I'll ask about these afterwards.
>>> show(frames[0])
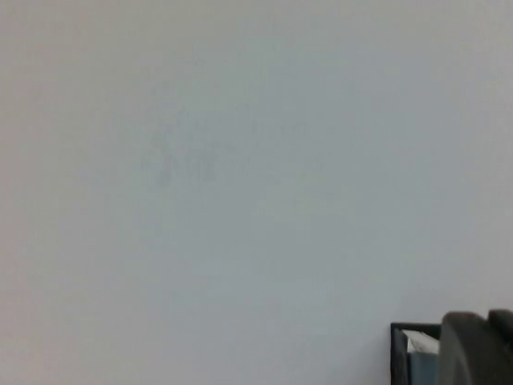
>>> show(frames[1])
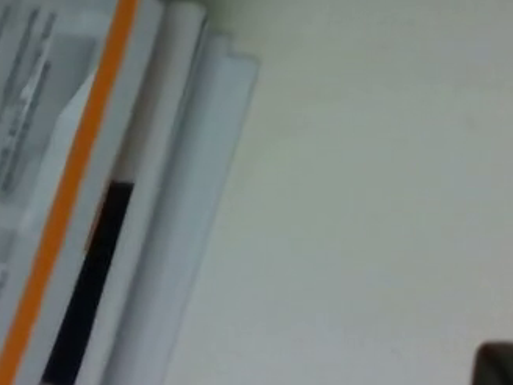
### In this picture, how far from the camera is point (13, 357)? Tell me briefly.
32.0 cm.

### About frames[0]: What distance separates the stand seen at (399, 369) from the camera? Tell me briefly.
Close to 53.9 cm.

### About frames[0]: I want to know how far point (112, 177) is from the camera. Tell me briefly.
I'd estimate 61.8 cm.

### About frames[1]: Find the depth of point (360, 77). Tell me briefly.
Estimated at 38.3 cm.

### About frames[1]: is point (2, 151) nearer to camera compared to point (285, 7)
Yes.

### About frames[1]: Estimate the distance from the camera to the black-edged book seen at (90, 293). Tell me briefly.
Roughly 35.8 cm.

